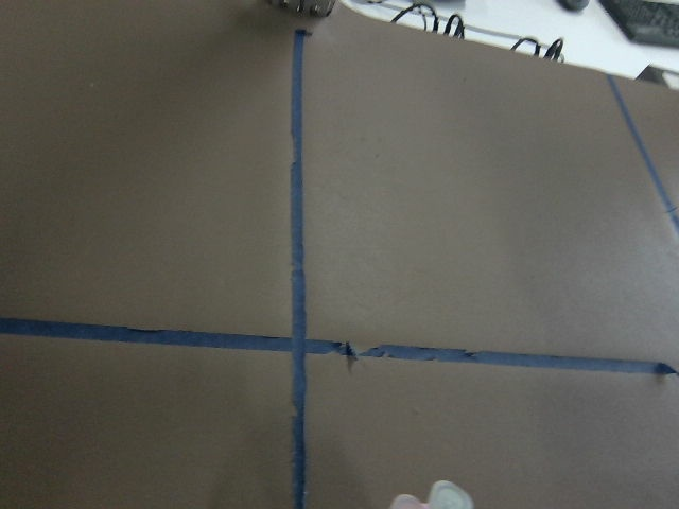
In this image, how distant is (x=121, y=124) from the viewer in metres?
0.382

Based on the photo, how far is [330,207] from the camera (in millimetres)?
390

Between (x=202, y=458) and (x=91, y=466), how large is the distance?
0.059m

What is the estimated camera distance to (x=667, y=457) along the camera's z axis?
1.160 ft

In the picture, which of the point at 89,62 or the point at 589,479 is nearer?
the point at 589,479

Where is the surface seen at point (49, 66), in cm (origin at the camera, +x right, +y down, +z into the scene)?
(-23.2, -15.3, 39.3)

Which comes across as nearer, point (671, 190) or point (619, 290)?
point (619, 290)

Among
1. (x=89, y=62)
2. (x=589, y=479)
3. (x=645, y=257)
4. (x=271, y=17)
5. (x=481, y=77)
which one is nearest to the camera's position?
(x=589, y=479)

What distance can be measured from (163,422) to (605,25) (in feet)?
2.986

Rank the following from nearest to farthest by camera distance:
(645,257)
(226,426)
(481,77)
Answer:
1. (226,426)
2. (645,257)
3. (481,77)

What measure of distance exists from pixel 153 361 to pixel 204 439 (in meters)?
0.058

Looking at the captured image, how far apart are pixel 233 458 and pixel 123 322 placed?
0.109m

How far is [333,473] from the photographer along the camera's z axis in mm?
297

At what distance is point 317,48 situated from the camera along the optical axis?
1.559 feet

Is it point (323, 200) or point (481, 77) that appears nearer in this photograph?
point (323, 200)

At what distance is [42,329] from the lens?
298 millimetres

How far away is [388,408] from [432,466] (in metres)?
0.044

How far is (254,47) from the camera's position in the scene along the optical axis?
0.456 metres

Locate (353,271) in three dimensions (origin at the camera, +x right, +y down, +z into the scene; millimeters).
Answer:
(11, 11, 367)

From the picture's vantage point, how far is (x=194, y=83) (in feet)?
1.372

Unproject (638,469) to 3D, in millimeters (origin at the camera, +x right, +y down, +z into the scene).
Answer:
(210, 149, 344)

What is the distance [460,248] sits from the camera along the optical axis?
0.400 m

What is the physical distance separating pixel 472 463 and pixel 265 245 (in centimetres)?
20.4
